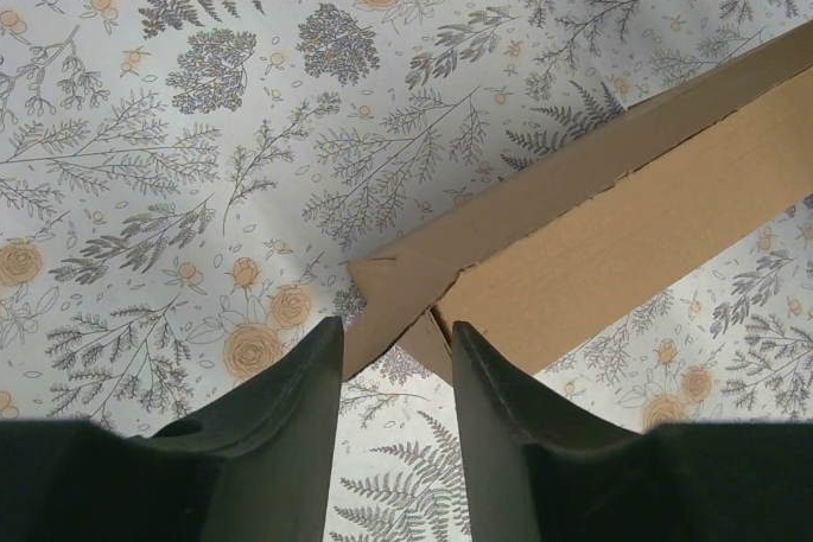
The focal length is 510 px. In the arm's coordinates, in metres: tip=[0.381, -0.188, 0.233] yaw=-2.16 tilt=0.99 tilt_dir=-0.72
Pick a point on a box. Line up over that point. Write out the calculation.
Box: at (539, 262)
Going straight down, the gripper lands at: (341, 321)
Offset right in the picture ≈ 0.057 m
Offset up in the picture ≈ 0.024 m
Picture right, in the arm's axes = (cos(yaw), sin(yaw)) = (cos(-2.16), sin(-2.16)) = (-0.556, -0.831)
Picture up, in the arm's axes = (-sin(yaw), cos(yaw)) = (0.831, -0.556)
Move = offset right * picture right + offset up * picture up = 0.057 * (-0.556, -0.831) + 0.024 * (0.831, -0.556) = (-0.012, -0.061) m
Goal = tip + move = (0.381, -0.188) + (-0.012, -0.061) = (0.369, -0.249) m
Length of the move = sqrt((-0.012)^2 + (-0.061)^2) = 0.062 m
Lined up before moving (within 0.02 m)? 0.062 >= 0.02, so no
